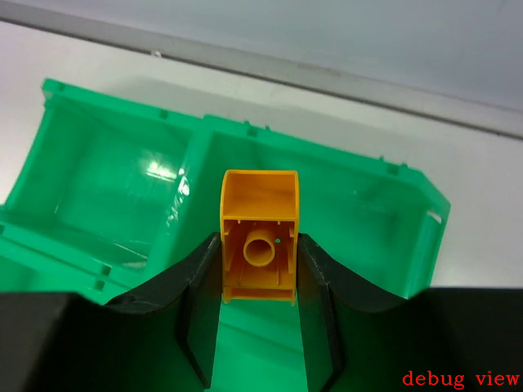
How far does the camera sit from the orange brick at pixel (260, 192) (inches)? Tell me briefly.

The camera is 5.8 inches from the orange brick at pixel (260, 192).

